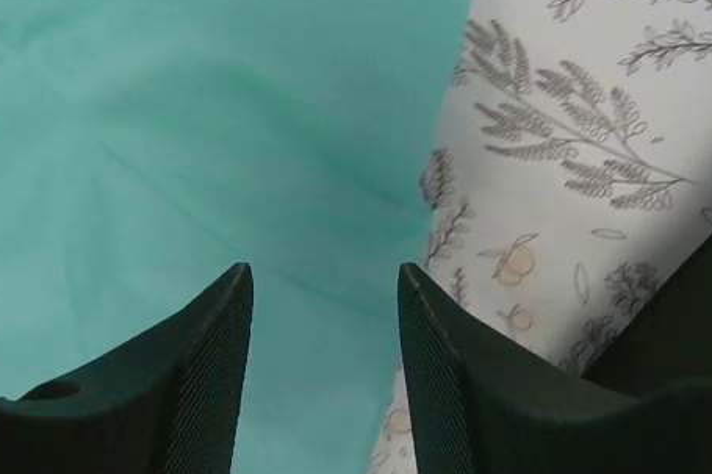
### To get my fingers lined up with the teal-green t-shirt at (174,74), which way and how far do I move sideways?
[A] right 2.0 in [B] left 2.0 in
B

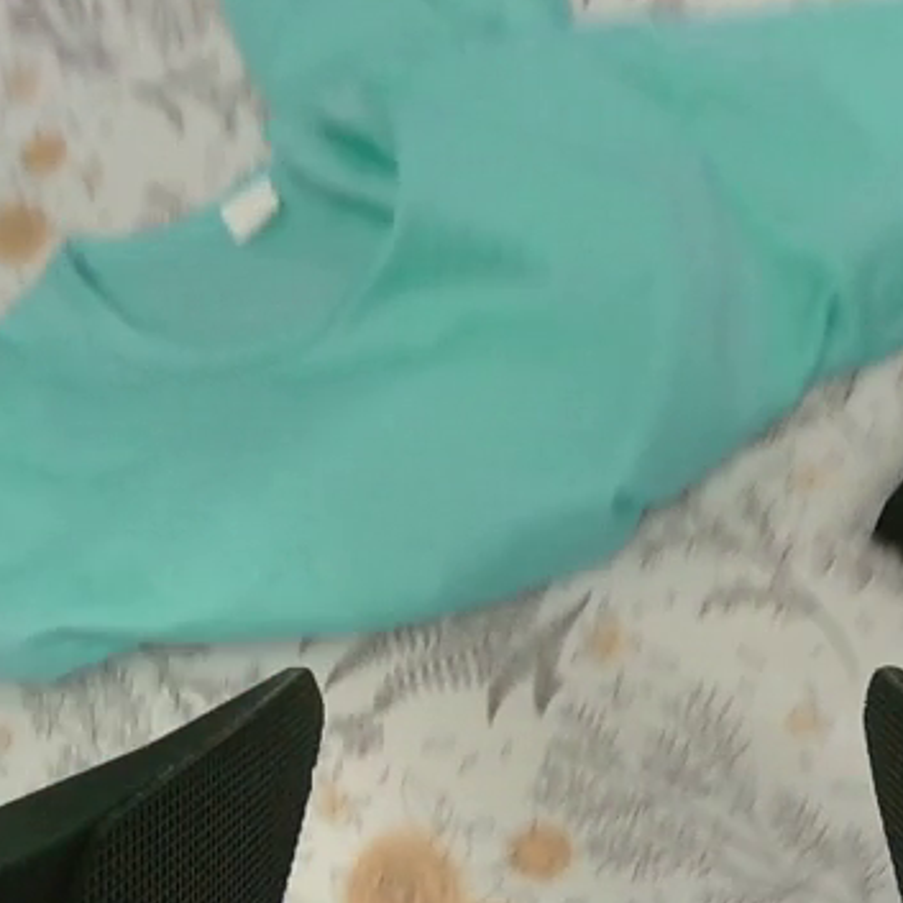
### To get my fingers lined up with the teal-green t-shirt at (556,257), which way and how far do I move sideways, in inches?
Left 0.6 in

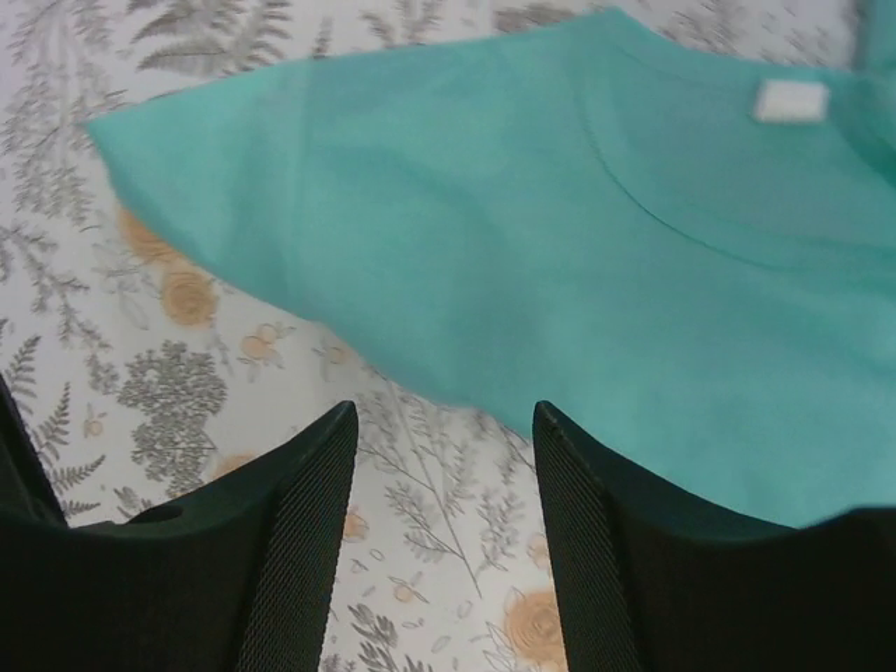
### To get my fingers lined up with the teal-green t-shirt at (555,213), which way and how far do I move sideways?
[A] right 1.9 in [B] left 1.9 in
A

